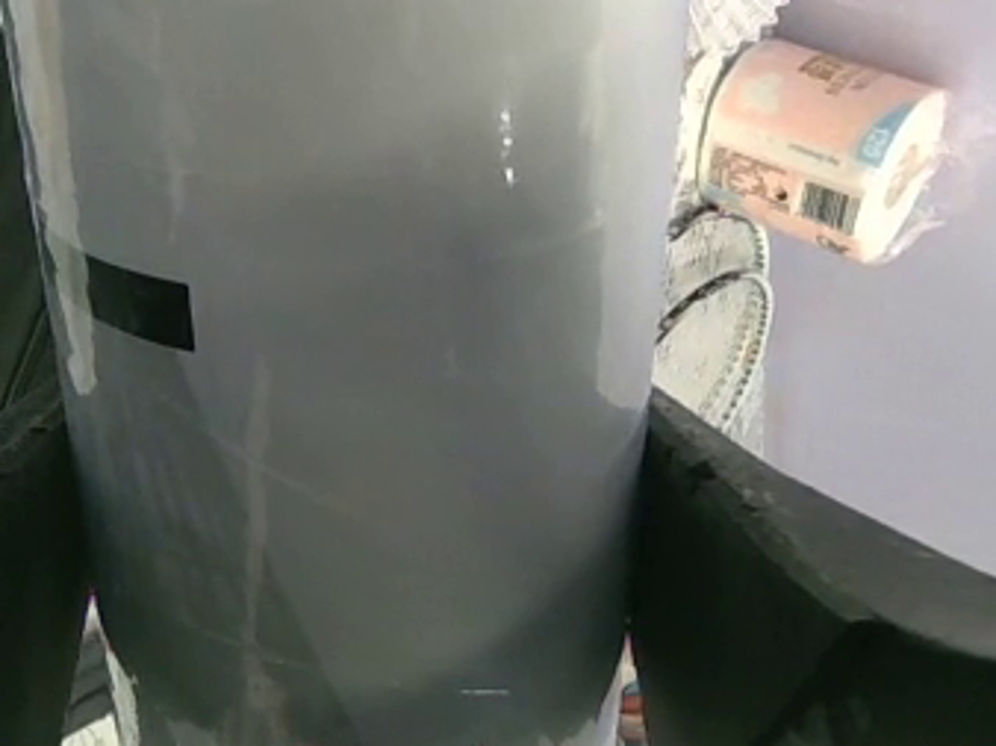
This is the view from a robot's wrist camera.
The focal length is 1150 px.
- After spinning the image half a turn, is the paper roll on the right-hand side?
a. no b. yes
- a
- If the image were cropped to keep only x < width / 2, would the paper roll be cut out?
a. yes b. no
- a
